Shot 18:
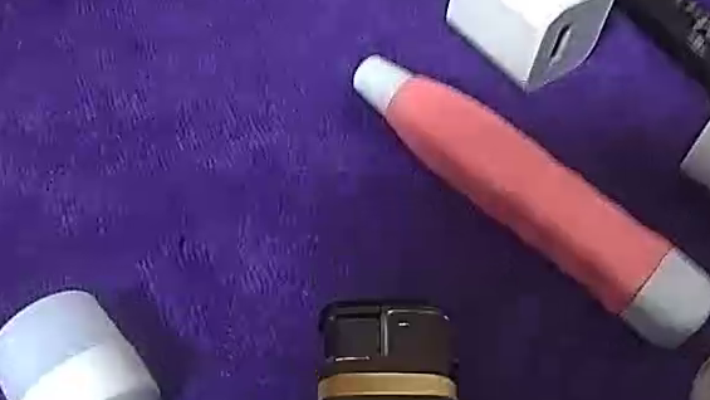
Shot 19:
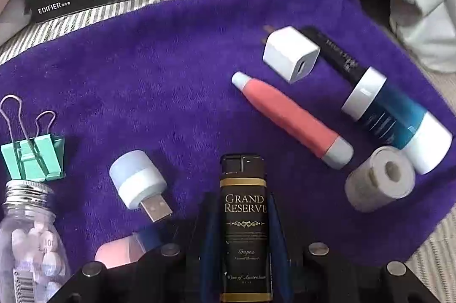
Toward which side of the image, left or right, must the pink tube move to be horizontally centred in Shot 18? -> left
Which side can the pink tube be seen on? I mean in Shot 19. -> right
